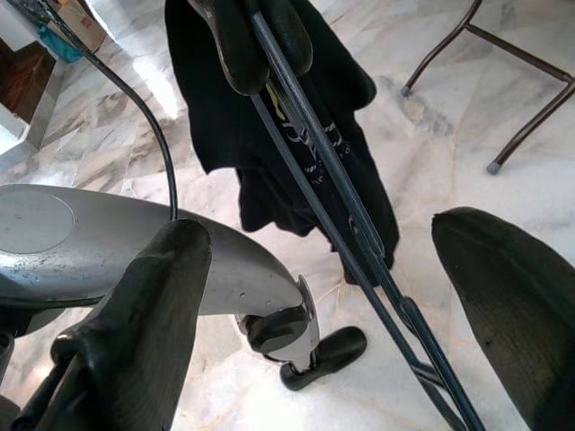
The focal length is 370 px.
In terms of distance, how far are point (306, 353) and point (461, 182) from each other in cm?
57.5

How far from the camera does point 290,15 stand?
0.455ft

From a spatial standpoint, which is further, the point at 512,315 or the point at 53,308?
the point at 53,308

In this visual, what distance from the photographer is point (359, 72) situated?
301 millimetres

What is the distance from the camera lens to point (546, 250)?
7.3cm

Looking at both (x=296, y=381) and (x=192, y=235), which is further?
(x=296, y=381)

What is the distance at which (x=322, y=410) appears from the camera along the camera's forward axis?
69.2cm

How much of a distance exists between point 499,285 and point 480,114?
1046 millimetres

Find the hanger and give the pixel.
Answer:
(336,171)

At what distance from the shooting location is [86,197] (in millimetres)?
269

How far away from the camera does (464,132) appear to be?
0.951 metres

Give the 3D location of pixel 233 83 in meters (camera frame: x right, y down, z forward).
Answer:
(-0.021, -0.051, 0.142)

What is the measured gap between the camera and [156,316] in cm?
6.6

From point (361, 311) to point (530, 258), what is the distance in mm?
740

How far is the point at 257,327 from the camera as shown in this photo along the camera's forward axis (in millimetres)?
424

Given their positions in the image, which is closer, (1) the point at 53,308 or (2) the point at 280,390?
(1) the point at 53,308

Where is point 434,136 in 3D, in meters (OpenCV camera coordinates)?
(0.408, -0.213, 0.985)

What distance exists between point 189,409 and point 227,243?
0.632 meters
